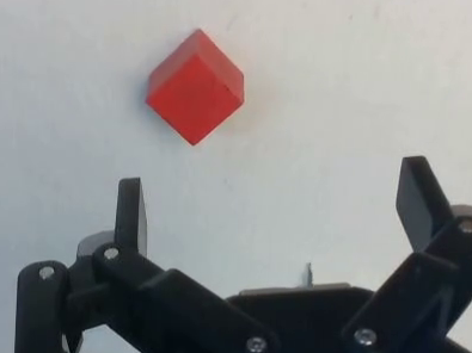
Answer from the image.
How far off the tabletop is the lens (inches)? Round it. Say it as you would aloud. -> Twenty-one inches.
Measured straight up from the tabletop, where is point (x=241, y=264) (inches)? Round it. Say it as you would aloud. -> Zero inches.
